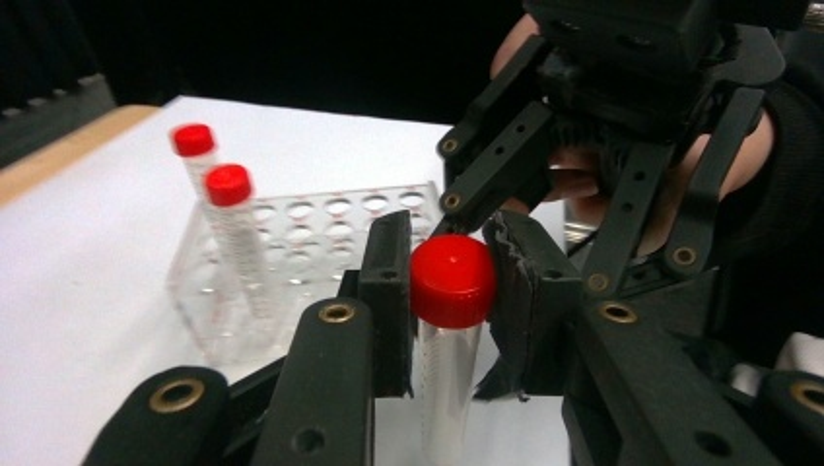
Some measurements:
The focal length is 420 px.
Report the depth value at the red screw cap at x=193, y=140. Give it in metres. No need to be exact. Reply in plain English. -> Close to 0.23 m.
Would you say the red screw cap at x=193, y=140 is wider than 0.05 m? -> No.
